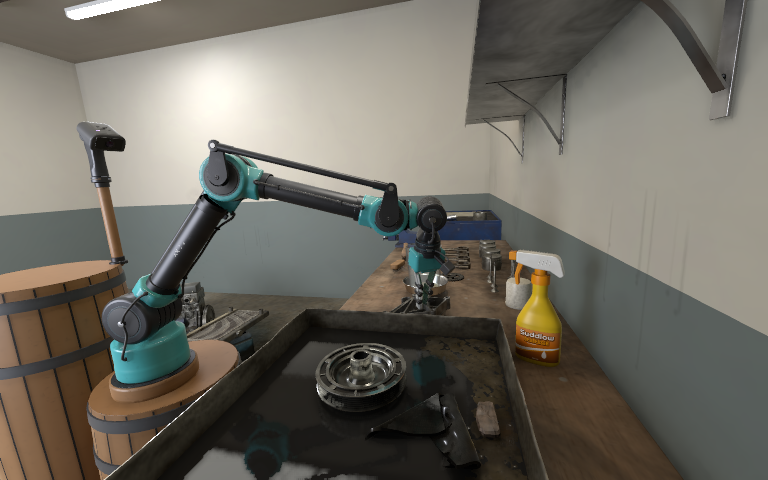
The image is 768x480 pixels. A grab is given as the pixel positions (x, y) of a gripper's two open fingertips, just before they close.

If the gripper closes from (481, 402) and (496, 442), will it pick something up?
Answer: Yes

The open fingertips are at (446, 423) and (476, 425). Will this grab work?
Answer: No

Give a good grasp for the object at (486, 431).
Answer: [[467, 419], [503, 421]]

